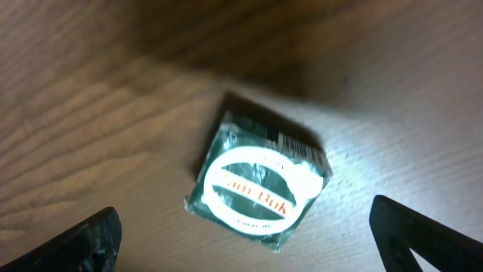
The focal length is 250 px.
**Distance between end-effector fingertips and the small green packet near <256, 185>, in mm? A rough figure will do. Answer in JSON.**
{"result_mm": 37}

